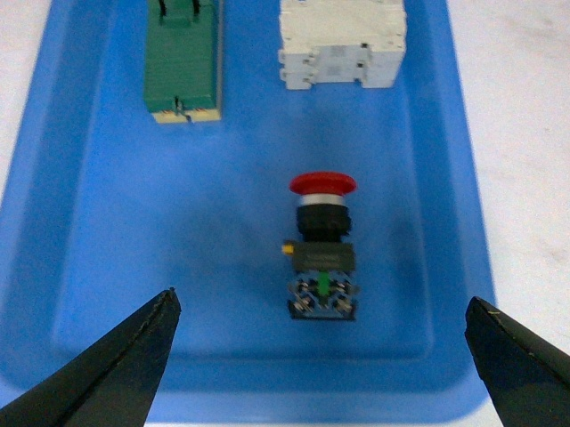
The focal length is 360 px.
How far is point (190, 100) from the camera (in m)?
0.212
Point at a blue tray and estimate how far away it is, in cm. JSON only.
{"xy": [106, 266], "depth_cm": 21.2}
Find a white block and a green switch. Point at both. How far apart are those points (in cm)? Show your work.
White block: at (343, 41), depth ~ 20.5 cm
Green switch: at (185, 67), depth ~ 21.3 cm
Gap in the image plane ~ 9.4 cm
Depth gap = 21.3 - 20.5 = 0.8 cm
Distance = sqrt(gap in the image plane**2 + depth gap**2) = sqrt(9.4**2 + 0.8**2) = 9.4 cm
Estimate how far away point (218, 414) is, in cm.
16.1
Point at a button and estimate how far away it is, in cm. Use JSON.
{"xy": [322, 245], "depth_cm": 17.7}
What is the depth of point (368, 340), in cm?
19.1
